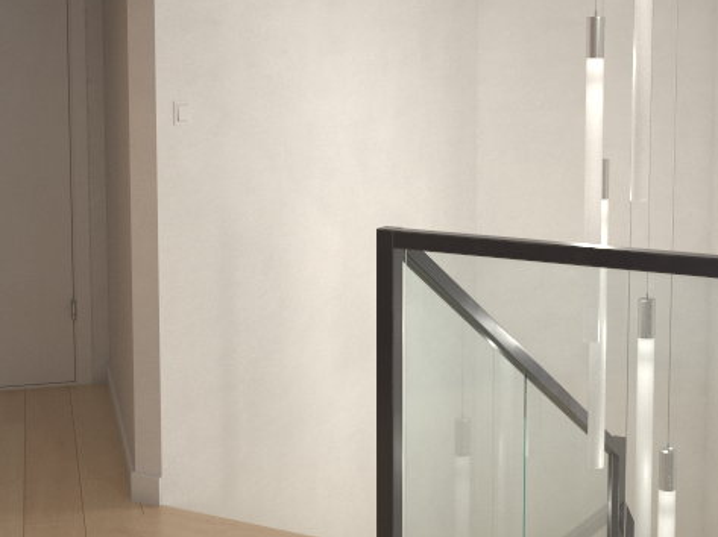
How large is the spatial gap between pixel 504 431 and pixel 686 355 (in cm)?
56

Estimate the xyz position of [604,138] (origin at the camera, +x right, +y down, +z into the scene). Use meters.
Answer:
(1.18, -0.62, 6.37)

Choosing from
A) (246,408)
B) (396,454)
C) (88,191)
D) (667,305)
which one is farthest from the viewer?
(88,191)

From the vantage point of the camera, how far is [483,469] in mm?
3662

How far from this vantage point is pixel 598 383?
3.44 meters

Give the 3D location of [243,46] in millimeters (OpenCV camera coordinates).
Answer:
(-396, -765, 4632)

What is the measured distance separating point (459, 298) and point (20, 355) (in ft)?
9.42

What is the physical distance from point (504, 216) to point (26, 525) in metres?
2.79

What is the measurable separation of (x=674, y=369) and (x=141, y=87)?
195cm

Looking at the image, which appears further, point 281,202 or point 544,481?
point 281,202

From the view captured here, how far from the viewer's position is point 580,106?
20.7ft

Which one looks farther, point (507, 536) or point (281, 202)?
point (281, 202)

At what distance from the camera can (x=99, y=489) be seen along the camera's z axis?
4.68 metres

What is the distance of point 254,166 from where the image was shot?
4.75 meters

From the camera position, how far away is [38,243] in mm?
5849

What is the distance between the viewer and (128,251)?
4.58m

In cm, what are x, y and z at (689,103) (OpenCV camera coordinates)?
(162, -80, 644)

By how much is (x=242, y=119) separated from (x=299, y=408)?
116cm

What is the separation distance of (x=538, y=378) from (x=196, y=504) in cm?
160

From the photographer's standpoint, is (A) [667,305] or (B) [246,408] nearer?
(A) [667,305]

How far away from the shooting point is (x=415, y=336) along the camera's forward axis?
146 inches

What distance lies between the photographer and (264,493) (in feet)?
16.4

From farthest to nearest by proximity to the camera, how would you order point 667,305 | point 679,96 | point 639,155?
point 679,96 > point 639,155 > point 667,305
